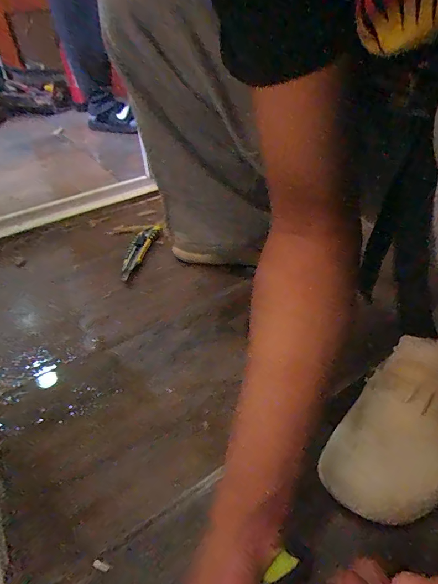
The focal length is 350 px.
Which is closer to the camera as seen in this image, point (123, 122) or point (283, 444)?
point (283, 444)

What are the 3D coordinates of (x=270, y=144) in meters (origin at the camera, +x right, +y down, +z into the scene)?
(0.038, -0.107, 0.256)

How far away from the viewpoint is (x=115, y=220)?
79.1cm

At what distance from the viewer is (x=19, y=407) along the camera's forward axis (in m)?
0.423

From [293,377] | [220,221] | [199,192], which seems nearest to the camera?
[293,377]

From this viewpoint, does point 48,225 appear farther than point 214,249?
Yes

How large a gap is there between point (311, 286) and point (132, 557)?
0.892ft

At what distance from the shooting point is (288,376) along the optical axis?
0.270 metres

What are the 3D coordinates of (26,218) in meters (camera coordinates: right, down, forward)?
(-0.400, -0.154, 0.733)

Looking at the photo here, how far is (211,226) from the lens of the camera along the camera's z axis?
475 mm

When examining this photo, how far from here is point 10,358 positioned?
487mm

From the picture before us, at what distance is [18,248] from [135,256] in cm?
26.8

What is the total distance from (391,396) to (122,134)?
1431 millimetres

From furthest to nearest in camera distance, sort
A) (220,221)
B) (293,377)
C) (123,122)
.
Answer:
(123,122), (220,221), (293,377)

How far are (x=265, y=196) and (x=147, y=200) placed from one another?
456mm

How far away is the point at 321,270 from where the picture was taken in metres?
0.277

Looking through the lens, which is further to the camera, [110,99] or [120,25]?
[110,99]

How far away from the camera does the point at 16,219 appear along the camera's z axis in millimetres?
726

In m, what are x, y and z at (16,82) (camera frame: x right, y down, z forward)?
(-1.172, -1.216, 2.040)

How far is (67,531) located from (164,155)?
0.379 m

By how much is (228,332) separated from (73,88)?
78.82 inches

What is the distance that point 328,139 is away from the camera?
248 mm

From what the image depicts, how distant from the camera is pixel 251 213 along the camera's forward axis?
1.532ft
